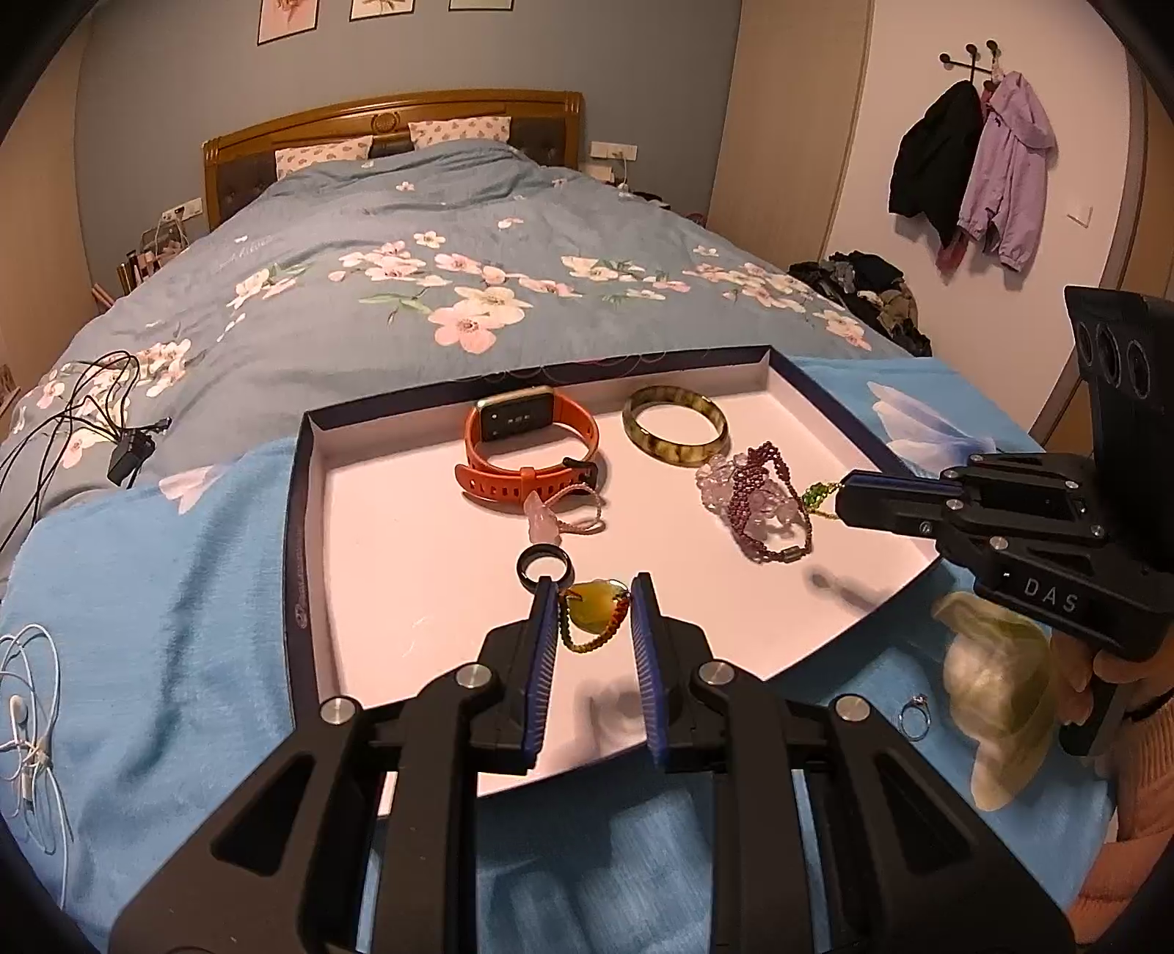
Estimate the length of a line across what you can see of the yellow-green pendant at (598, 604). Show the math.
Physical size ≈ 1.5 cm
Edges: (593, 580), (604, 633)
Size in pixels = √((604 - 593)² + (633 - 580)²) = 54 px
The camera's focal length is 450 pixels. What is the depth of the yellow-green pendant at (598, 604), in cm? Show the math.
Depth = focal length × physical size / size in pixels = 450 × 1.5 / 54 = 12.5 cm
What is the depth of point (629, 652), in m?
0.159
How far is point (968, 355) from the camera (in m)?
1.153
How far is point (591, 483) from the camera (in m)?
0.211
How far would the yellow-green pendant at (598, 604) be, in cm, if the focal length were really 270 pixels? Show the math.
Depth = focal length × physical size / size in pixels = 270 × 1.5 / 54 = 7.5 cm
